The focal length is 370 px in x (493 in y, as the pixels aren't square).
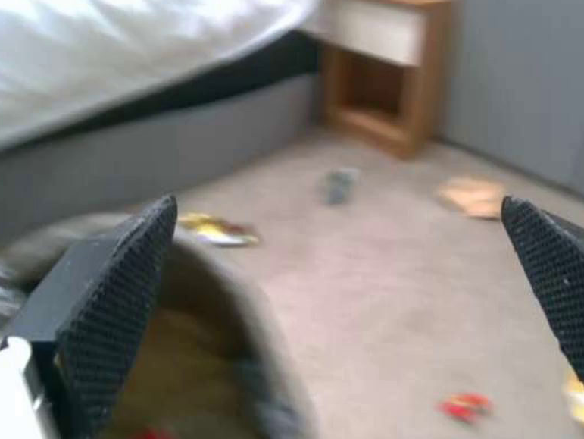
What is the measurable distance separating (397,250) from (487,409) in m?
0.398

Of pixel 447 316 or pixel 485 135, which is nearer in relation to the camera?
pixel 447 316

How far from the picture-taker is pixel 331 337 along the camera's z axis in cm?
77.7

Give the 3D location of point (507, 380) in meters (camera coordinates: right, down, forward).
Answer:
(0.431, 0.241, 0.723)

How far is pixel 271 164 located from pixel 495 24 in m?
0.955

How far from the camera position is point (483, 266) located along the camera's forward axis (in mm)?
989

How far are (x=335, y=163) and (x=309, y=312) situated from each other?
0.642 meters

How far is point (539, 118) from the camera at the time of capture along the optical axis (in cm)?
136.1

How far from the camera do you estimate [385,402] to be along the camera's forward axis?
2.202 ft

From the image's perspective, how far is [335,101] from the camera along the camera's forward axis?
1.634 m

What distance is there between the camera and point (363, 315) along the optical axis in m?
0.831

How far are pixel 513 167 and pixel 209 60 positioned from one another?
4.082ft

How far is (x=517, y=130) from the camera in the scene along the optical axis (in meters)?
1.428

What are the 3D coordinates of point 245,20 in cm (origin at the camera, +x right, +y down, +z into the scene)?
(-13.4, -43.4, 106.1)

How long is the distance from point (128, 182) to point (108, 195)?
0.057 meters

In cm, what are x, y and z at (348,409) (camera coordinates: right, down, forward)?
(10.0, 25.3, 65.9)

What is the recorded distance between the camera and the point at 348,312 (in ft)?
2.730

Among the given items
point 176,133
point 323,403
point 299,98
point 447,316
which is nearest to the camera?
point 323,403

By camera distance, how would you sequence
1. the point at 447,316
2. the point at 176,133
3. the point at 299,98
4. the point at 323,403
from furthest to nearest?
the point at 299,98
the point at 176,133
the point at 447,316
the point at 323,403

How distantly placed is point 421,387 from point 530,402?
0.693ft

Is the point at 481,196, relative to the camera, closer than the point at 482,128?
Yes

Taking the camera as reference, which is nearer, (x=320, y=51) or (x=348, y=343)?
(x=348, y=343)

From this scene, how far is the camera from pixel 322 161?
137.0 centimetres
